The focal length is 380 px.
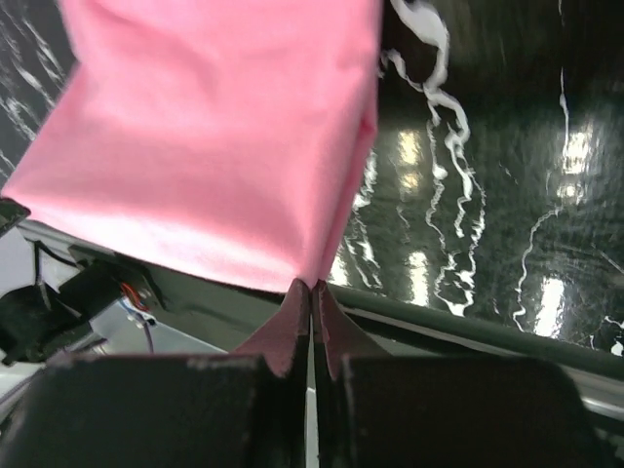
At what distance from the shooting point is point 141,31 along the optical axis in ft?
0.766

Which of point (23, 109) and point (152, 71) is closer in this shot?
point (152, 71)

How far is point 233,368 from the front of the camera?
3.4 cm

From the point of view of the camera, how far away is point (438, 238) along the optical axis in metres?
0.222

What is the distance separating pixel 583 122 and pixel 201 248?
0.567ft

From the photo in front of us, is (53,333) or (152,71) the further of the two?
(53,333)

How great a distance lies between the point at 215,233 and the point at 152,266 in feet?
1.072

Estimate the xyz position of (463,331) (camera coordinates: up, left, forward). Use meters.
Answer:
(-0.063, -0.098, 0.253)

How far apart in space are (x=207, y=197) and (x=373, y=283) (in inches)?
5.38

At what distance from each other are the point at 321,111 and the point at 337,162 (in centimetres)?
3.2

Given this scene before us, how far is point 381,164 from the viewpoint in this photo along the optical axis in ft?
0.703

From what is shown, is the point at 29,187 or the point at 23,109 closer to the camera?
the point at 29,187

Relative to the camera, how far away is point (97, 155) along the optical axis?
0.777 ft

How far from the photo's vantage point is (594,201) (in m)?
0.167

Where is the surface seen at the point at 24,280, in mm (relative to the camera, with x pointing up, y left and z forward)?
(-81, 558, 724)

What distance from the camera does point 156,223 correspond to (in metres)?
0.193

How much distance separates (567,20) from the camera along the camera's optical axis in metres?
0.138
